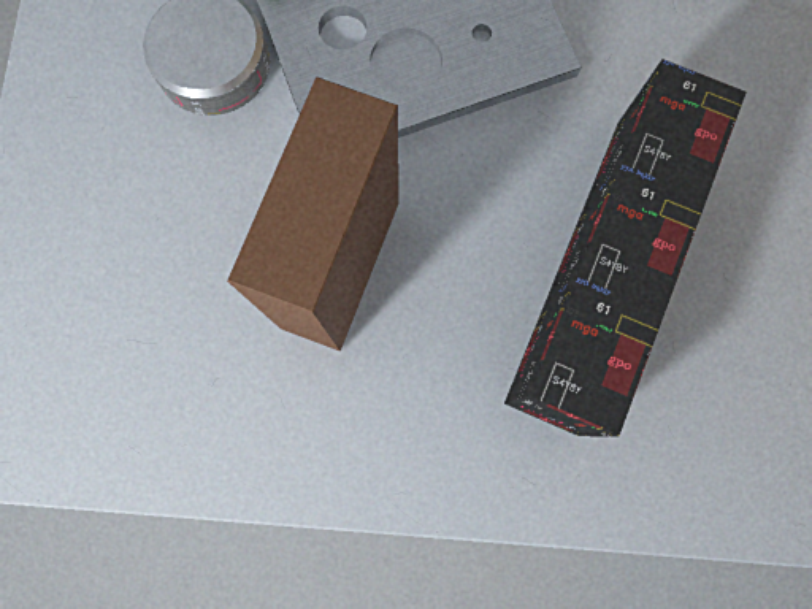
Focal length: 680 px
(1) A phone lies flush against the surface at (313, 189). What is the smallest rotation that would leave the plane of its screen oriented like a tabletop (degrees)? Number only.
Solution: 0
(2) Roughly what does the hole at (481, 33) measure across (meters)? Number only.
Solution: 0.015
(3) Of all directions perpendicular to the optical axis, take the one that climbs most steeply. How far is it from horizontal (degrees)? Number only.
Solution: 11
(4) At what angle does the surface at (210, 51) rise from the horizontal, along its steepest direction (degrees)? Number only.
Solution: 0
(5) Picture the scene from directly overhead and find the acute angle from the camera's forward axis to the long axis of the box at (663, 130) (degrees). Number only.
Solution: 21
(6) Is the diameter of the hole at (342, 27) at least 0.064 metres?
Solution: no
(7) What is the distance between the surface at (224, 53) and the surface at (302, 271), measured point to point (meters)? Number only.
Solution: 0.232
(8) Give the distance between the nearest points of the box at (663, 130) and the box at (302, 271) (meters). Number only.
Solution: 0.118
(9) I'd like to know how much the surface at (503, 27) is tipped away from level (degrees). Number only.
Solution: 0
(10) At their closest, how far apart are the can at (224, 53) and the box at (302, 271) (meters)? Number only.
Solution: 0.092
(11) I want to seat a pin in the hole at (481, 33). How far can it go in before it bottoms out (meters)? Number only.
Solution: 0.007
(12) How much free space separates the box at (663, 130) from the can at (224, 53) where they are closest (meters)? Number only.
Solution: 0.252
